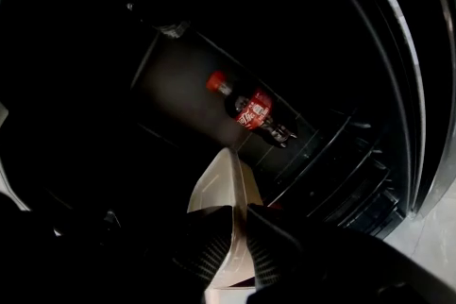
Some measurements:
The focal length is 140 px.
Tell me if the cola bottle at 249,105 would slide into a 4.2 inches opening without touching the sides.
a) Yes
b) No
a
